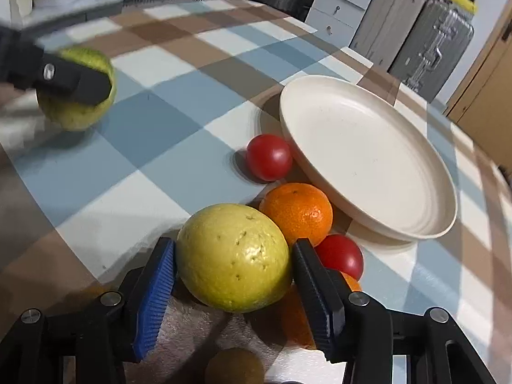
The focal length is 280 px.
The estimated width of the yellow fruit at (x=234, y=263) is 4.5 cm.
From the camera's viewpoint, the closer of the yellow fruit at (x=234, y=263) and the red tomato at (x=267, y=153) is the yellow fruit.
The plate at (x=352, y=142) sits 25.1 cm from the camera.
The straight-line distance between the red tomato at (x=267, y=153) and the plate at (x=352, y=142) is 12.0 cm.
